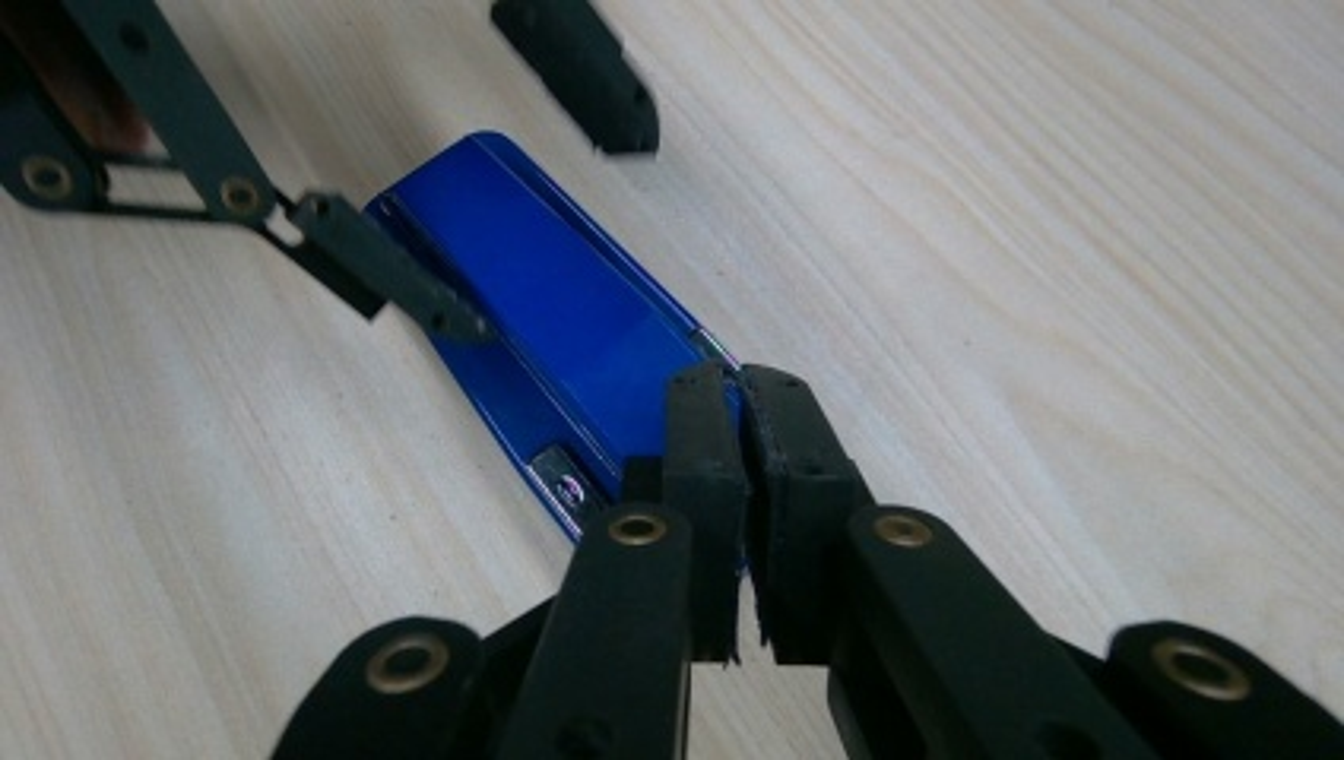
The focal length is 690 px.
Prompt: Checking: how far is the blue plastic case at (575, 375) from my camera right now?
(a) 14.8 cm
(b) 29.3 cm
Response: (a)

